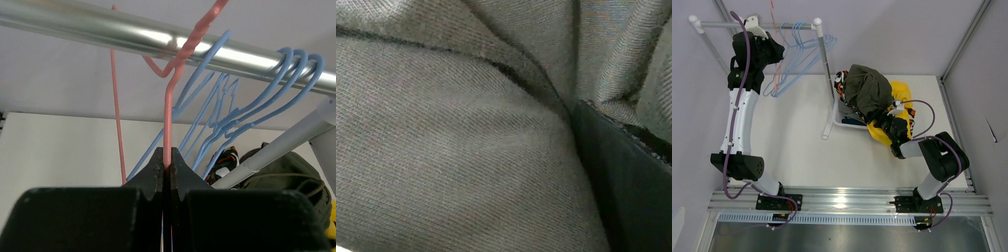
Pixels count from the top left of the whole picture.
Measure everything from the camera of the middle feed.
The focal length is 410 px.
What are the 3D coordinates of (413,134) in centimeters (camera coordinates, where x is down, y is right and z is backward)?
(0.1, -1.8, -8.0)

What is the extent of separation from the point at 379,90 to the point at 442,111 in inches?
0.54

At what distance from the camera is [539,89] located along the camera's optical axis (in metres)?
0.108

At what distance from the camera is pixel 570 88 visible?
0.374 ft

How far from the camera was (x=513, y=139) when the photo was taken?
9.0 centimetres

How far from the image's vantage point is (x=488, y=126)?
0.088 metres

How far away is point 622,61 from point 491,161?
43 mm

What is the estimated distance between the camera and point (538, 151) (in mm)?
93

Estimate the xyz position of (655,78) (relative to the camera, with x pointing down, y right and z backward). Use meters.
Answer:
(-0.012, 0.035, -0.096)

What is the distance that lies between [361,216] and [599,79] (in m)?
0.068

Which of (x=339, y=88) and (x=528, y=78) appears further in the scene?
(x=528, y=78)

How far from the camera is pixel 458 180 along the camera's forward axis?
80 mm

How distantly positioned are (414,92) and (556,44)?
0.042m

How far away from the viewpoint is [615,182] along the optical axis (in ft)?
0.326

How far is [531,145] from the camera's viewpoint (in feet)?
0.302

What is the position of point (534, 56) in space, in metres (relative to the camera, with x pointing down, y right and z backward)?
(-0.019, 0.008, -0.106)

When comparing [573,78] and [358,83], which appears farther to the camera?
[573,78]

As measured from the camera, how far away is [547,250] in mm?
88

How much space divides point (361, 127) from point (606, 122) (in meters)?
0.059
